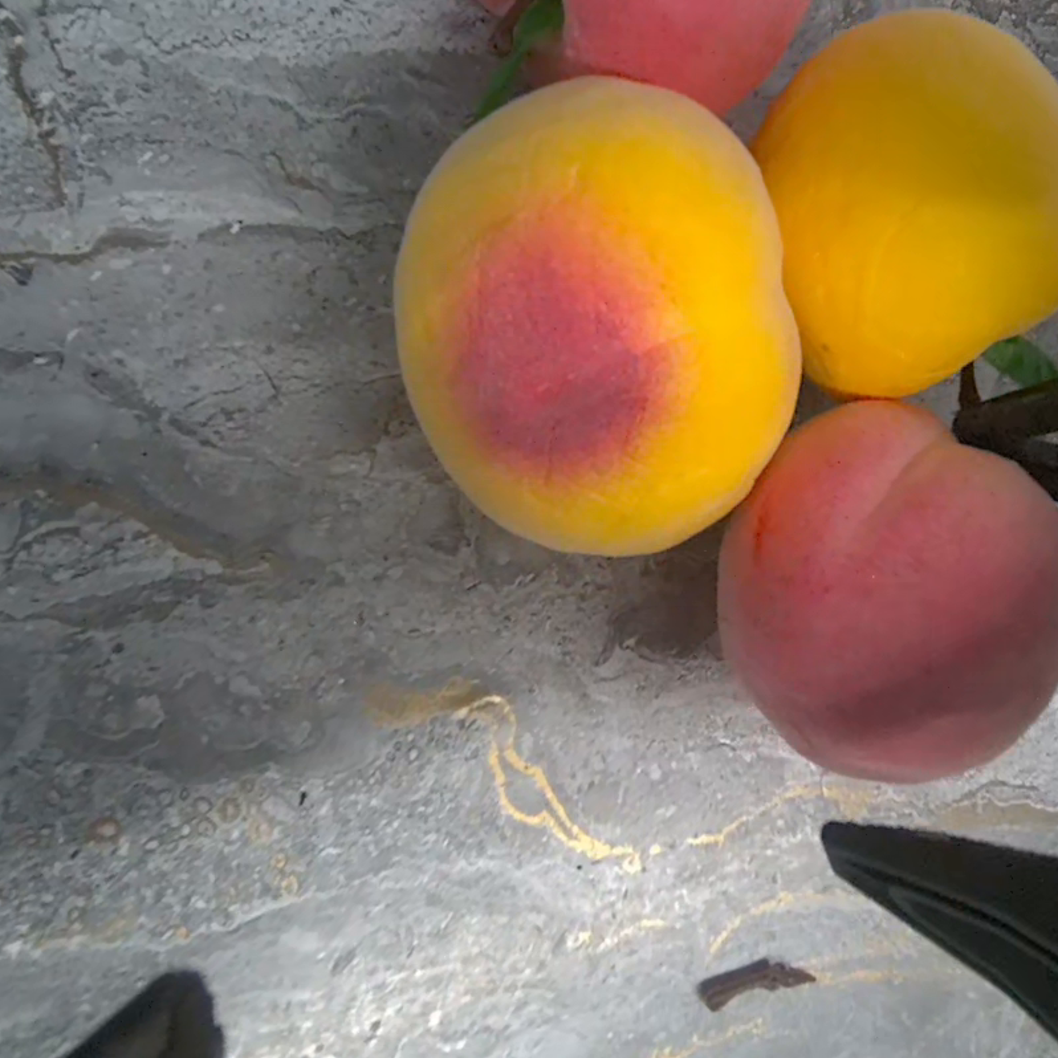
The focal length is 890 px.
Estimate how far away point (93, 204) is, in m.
0.172
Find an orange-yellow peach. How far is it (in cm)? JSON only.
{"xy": [591, 318], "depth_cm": 14.0}
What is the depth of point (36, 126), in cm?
16.9
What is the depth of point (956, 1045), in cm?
24.3
